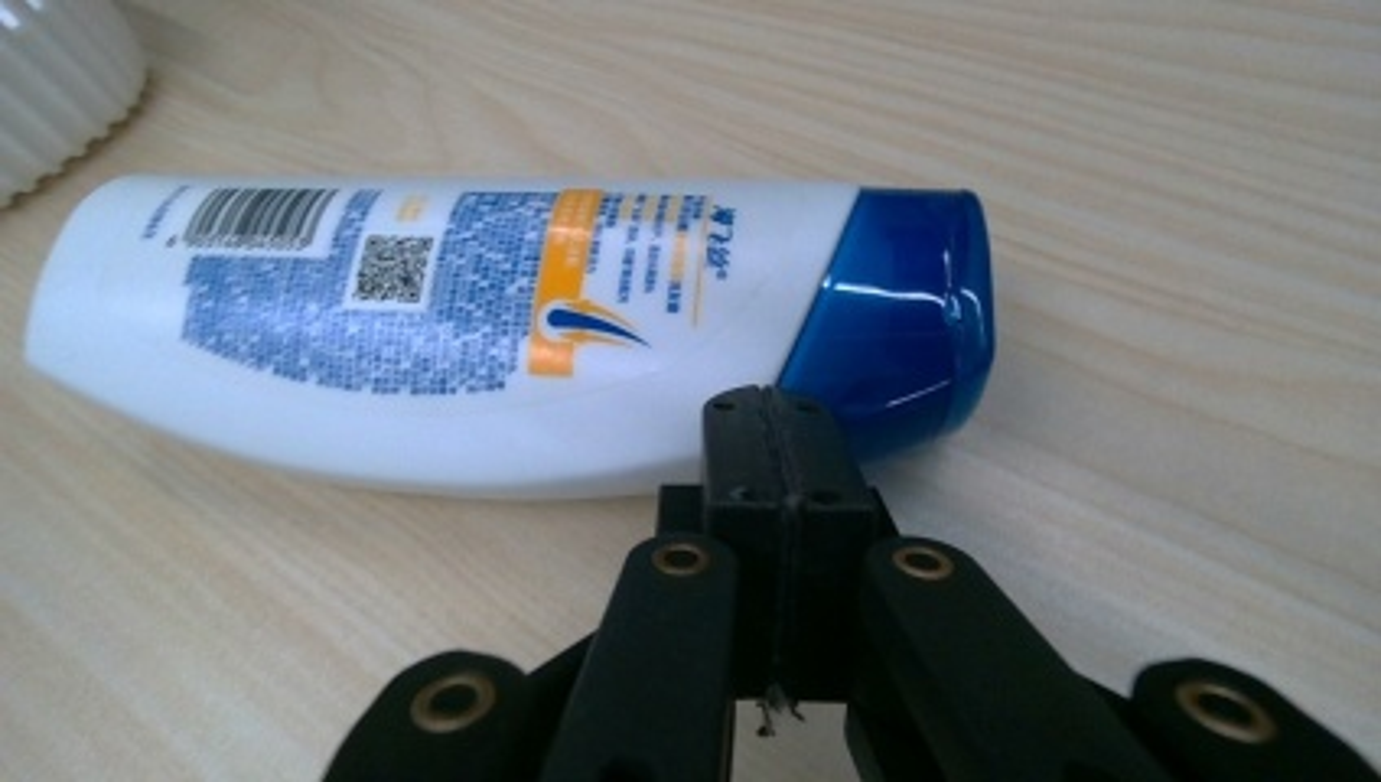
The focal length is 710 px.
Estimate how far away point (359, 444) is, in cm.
11.2
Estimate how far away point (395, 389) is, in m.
0.111
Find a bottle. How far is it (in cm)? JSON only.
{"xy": [473, 337], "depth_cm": 11.1}
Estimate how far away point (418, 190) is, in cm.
12.3
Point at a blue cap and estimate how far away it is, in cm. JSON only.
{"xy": [890, 360], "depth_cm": 11.1}
